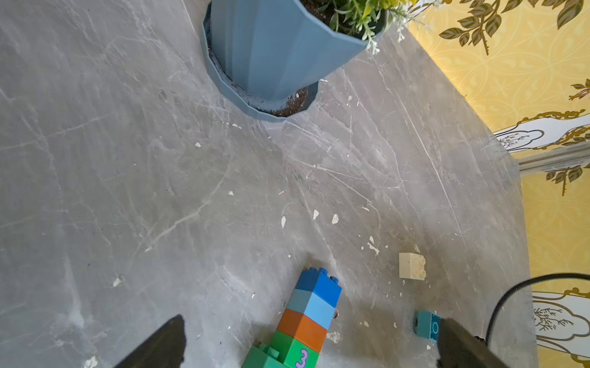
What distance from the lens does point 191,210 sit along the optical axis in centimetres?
21.9

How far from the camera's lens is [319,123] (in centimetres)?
32.2

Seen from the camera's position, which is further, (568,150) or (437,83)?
(568,150)

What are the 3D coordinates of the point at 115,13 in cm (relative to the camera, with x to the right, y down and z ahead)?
(-14.7, -13.1, 21.8)

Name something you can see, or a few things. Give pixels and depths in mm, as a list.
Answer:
- white brick (411,266): 338 mm

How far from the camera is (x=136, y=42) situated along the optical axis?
0.732 feet

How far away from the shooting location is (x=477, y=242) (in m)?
0.500

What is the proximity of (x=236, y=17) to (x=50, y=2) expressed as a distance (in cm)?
13.6

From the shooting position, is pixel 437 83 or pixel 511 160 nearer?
pixel 437 83

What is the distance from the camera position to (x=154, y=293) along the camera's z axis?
0.636ft

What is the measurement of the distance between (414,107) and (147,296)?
1.566 ft

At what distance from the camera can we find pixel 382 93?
0.416 metres

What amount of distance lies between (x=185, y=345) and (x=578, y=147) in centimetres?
104.4

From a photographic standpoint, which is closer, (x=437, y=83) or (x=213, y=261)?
(x=213, y=261)

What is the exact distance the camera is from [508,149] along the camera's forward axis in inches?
29.03

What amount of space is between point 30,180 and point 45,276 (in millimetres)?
58

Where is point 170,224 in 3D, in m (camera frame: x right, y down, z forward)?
(-0.099, 0.031, 0.209)

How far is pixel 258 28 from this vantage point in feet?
0.593
